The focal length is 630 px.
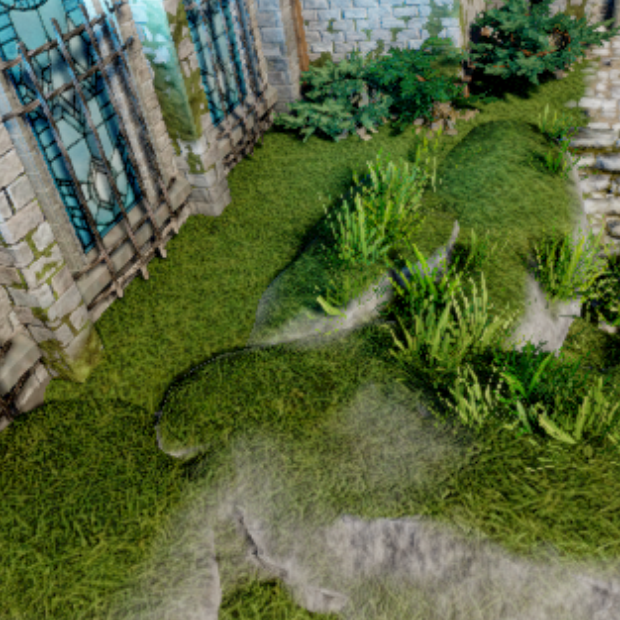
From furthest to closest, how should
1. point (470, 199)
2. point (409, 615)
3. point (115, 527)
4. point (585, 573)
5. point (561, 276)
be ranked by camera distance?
1. point (470, 199)
2. point (561, 276)
3. point (115, 527)
4. point (409, 615)
5. point (585, 573)

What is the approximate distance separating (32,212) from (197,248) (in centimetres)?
273

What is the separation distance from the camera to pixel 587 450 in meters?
4.98

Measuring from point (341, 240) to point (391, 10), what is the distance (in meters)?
4.97

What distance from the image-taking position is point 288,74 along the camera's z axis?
9996mm

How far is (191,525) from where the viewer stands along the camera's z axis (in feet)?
17.0

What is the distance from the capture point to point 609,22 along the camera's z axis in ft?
33.8

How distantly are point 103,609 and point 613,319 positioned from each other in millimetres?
7226

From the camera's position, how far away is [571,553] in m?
4.47

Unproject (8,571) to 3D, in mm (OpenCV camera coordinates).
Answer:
(-2167, 1831, 4937)

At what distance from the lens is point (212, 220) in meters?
8.47

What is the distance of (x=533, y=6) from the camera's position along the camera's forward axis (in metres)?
10.6

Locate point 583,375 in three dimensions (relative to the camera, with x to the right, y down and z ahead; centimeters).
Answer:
(238, 52, 560)

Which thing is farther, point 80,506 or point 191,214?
point 191,214

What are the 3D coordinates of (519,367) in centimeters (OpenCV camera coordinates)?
(178, 44, 545)

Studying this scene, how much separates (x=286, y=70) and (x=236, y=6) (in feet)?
5.72

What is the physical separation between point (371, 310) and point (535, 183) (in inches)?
133

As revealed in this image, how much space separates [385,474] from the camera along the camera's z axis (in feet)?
16.8

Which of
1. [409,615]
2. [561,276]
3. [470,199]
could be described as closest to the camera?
[409,615]

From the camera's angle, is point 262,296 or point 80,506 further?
point 262,296

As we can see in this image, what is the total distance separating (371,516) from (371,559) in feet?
1.03

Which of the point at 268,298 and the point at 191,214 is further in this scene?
the point at 191,214

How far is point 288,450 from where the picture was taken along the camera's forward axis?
5360 millimetres
